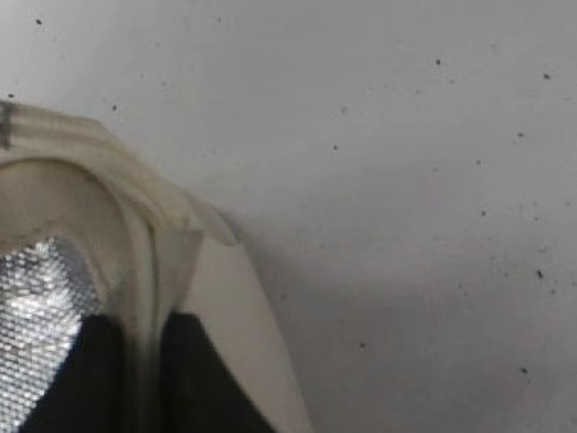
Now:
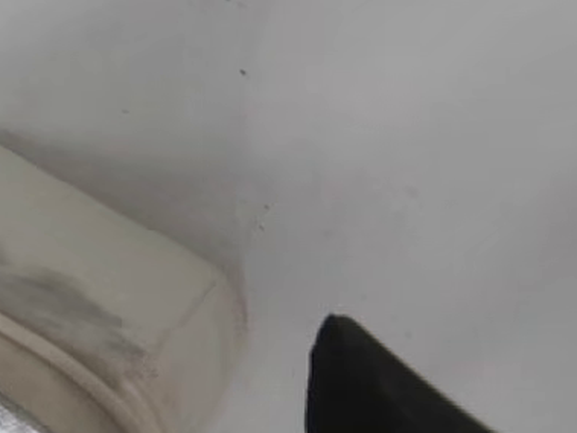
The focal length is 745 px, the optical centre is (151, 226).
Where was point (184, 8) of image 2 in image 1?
[476, 229]
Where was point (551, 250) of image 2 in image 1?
out of view
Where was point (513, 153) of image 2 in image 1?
out of view
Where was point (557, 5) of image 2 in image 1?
out of view
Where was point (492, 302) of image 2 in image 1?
out of view
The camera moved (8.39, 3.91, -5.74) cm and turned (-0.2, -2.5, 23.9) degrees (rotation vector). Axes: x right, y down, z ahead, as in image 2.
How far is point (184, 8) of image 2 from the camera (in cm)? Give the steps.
Same point in image 1: (476, 229)
Lens distortion: small
With the camera's turn undone = (476, 229) rotated by (0.2, 2.5, -23.9) degrees = (487, 85)
Shift in x = 487 − 184 = 303 px
Pixels from centre = 487 − 151 = 336 px
Depth = (focal length × move right − pixels from centre × move ahead) ÷ shift = (745 × 8.39 − 336 × (-5.74)) ÷ 303 = (6250.55 − (-1928.64)) ÷ 303 = 8179.19 ÷ 303 = 27.0 cm
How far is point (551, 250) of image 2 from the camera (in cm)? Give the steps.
Same point in image 1: out of view, so can't triangulate
Depth by eye ≈ 24.8 cm
